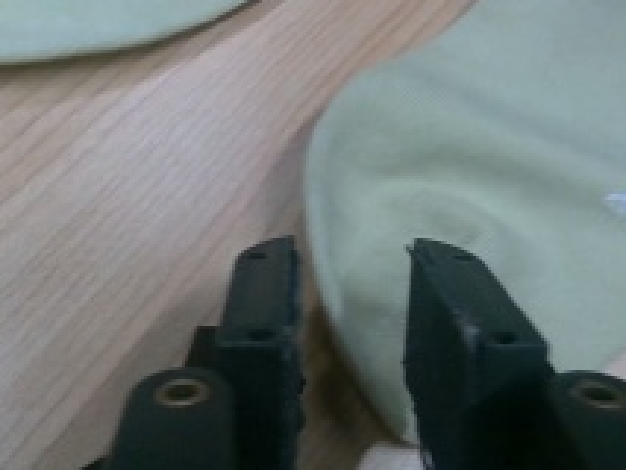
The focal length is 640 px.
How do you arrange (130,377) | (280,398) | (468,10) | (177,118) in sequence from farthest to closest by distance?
(468,10)
(177,118)
(130,377)
(280,398)

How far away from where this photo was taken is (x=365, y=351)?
110mm

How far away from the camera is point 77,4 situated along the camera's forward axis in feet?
0.467

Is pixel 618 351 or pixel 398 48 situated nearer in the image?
pixel 618 351

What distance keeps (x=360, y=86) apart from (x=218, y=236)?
0.137ft

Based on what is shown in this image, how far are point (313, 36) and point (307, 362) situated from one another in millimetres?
77

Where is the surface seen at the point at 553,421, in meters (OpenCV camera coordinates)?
(0.025, 0.020, 0.067)

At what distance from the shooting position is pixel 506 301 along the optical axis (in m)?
0.081

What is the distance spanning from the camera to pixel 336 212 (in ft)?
0.365

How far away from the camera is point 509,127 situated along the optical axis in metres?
0.146

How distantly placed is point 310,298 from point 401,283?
0.016 m

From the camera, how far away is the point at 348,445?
0.110 metres

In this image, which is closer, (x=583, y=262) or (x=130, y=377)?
(x=130, y=377)

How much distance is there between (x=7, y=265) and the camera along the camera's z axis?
11.3cm

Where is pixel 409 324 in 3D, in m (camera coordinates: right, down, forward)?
(0.014, 0.013, 0.095)

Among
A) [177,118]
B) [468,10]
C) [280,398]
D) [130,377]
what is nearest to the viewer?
[280,398]

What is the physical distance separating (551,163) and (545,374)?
0.083 metres

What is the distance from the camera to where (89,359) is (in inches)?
4.28

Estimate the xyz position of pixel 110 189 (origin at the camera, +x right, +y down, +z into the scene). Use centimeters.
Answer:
(-3.9, -0.9, 12.4)

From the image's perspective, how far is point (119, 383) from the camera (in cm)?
10.8

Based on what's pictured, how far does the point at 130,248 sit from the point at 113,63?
44 millimetres

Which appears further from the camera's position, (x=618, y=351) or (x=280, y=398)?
(x=618, y=351)
